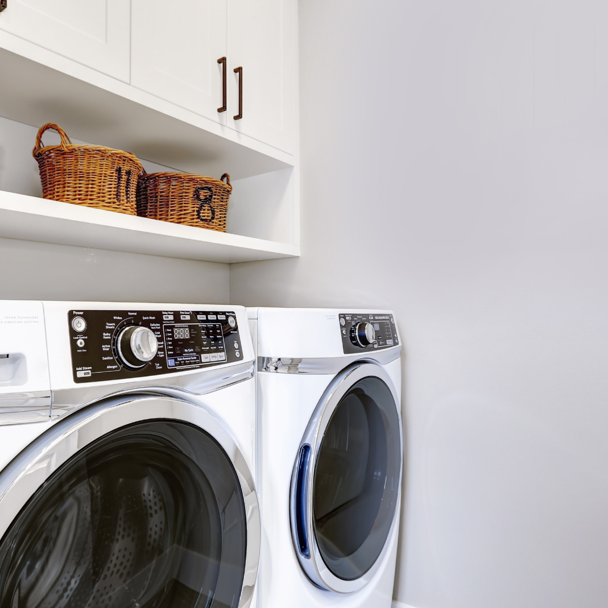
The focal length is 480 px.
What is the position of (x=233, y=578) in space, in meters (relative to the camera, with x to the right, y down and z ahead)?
(-0.13, 0.52, 0.89)

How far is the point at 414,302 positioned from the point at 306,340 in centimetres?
58

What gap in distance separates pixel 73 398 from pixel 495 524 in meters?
1.24

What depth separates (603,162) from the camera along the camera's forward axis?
1.22m

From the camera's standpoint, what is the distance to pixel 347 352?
117cm

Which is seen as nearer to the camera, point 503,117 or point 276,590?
point 276,590

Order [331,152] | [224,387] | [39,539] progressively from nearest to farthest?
[39,539]
[224,387]
[331,152]

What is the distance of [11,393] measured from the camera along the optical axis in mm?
581

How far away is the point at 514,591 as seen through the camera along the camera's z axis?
4.34ft

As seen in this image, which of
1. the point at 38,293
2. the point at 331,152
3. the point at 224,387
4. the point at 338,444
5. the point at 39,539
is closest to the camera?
the point at 39,539

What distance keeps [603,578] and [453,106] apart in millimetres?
1372

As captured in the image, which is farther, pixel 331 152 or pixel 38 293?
pixel 331 152

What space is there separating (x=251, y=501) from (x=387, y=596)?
29.5 inches

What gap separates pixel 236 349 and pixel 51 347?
36 cm

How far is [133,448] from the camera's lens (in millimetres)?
740

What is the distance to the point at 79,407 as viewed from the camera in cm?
65

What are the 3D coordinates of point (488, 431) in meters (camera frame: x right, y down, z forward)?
(0.54, 0.37, 1.38)

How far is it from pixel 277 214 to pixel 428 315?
0.69 metres

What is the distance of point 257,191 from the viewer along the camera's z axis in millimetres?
1868

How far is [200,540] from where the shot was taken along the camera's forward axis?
2.80ft

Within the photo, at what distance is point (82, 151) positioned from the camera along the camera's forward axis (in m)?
1.11

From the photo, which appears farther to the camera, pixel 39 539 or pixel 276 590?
pixel 276 590

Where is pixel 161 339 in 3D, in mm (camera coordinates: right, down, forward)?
(-231, 58, 781)
